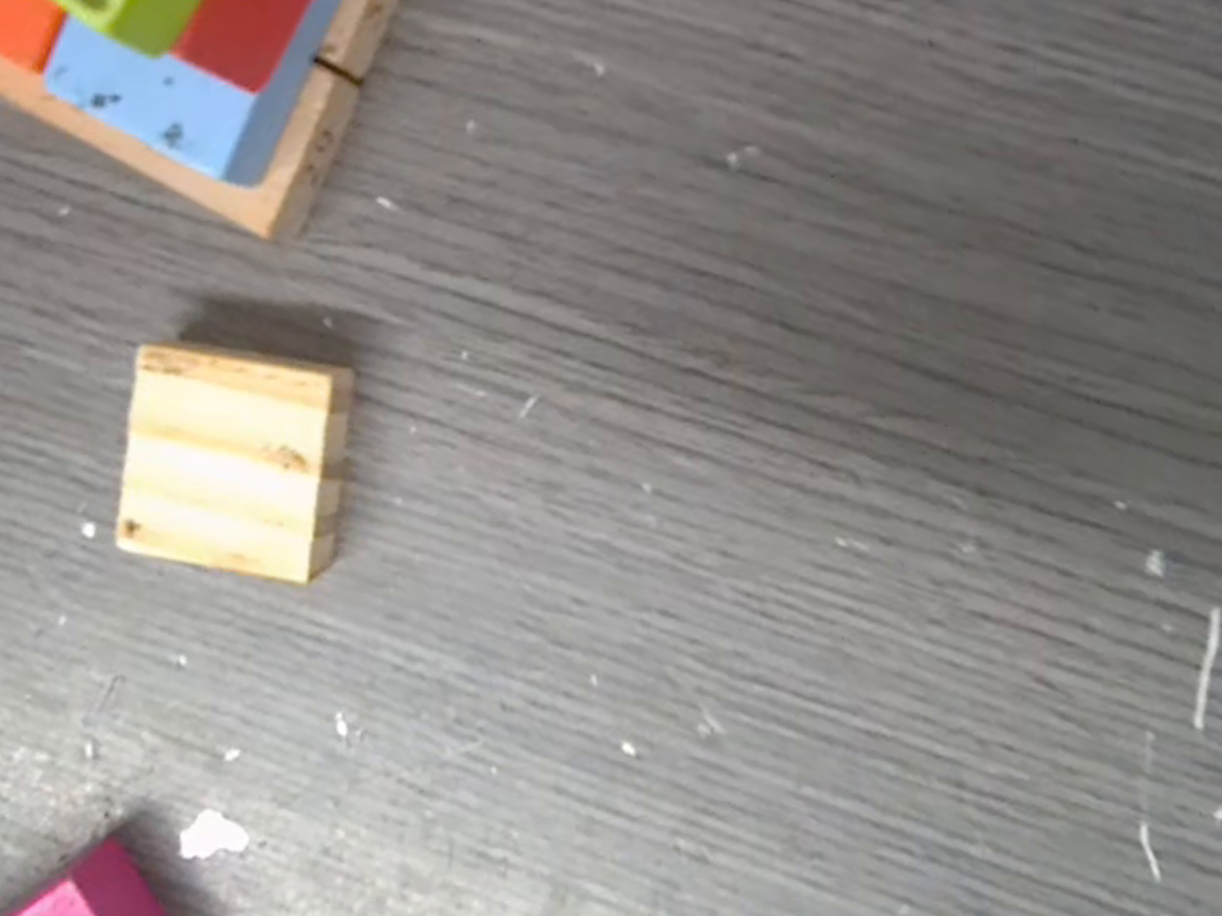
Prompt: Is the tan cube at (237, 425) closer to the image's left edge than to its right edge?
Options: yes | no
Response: yes

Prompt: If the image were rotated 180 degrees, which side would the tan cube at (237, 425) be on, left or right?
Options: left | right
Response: right

